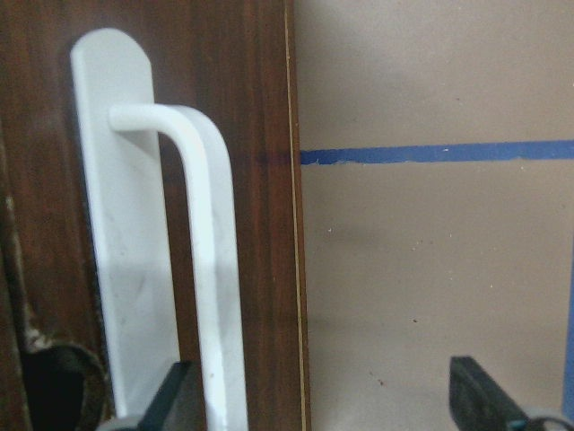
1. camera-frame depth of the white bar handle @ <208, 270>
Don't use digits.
eleven centimetres
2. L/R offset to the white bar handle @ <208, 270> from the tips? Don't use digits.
left: three centimetres
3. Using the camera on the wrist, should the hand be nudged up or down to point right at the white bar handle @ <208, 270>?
up
